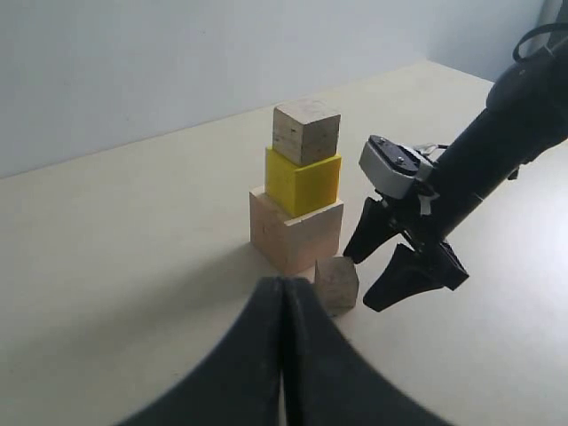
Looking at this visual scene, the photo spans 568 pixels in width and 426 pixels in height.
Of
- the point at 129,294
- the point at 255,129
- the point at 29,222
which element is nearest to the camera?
the point at 129,294

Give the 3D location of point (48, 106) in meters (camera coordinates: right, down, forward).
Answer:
(-0.345, -0.129, 0.651)

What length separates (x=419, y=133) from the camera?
814 millimetres

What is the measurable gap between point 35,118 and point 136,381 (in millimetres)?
439

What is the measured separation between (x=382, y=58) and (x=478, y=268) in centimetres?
65.2

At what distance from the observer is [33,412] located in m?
0.377

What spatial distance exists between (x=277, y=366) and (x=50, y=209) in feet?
1.996

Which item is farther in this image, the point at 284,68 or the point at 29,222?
the point at 284,68

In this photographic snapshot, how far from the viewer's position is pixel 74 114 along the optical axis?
68.0 cm

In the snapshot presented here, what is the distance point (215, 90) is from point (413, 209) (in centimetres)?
52.5

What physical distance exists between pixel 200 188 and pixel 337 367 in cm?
59.5

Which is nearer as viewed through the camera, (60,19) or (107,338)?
(107,338)

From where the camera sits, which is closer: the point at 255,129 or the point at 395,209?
the point at 395,209

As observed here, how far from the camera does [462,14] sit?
3.703ft

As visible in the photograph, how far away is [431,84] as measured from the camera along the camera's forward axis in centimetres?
101.3

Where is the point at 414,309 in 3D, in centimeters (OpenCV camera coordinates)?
(14.3, 12.5, 47.4)

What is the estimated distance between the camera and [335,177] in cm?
47.8

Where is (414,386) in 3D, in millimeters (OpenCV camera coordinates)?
(120, 176, 401)

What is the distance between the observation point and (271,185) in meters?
0.495

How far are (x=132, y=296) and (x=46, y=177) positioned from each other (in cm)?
30.4

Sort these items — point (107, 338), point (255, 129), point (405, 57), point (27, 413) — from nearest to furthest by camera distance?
1. point (27, 413)
2. point (107, 338)
3. point (255, 129)
4. point (405, 57)

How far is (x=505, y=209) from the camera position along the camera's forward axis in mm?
626

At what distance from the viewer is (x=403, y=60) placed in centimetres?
108.6
